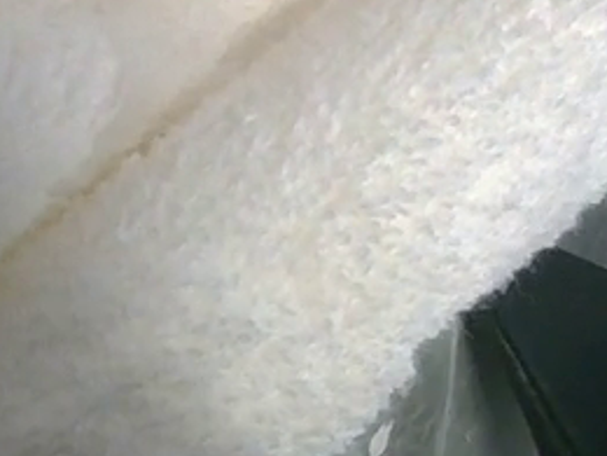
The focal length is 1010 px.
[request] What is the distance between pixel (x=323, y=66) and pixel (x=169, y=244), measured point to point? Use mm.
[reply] That's roughly 27 mm.
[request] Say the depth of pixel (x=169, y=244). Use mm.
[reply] Maybe 100 mm.
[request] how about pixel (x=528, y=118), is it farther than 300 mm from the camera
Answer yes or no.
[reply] No.
